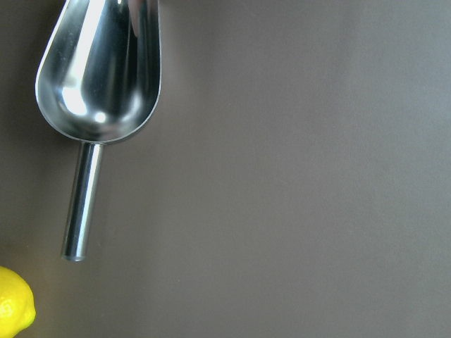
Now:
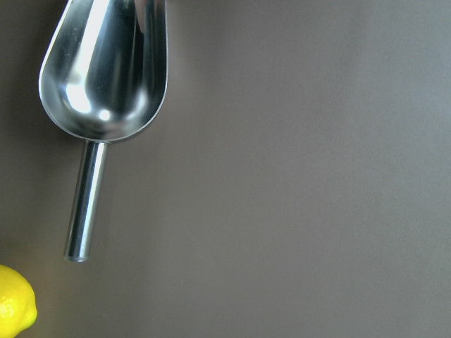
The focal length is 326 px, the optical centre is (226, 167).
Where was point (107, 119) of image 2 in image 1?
[103, 121]
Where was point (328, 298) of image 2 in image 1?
[323, 296]
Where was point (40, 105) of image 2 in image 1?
[36, 108]
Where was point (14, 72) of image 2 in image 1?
[11, 77]
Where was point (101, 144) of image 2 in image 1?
[97, 145]
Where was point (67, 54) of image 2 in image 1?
[63, 58]
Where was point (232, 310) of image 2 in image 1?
[228, 309]
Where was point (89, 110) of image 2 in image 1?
[85, 113]
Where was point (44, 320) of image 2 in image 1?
[42, 319]
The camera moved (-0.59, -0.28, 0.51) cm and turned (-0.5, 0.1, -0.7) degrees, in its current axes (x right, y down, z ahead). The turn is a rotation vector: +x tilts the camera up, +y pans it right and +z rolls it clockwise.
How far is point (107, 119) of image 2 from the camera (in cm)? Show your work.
Match in image 1: (103, 121)
Lens distortion: small
Without the rotation = (103, 121) rotated by (0.5, -0.1, 0.7) degrees = (103, 117)
Parallax in x = 103 - 107 = -4 px, too small to triangulate
Depth ~ 28.2 cm
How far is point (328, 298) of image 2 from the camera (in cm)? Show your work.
Match in image 1: (323, 296)
Lens distortion: small
Without the rotation = (323, 296) rotated by (0.5, -0.1, 0.7) degrees = (320, 294)
Parallax in x = 320 - 328 = -8 px, too small to triangulate
Depth ~ 33.1 cm
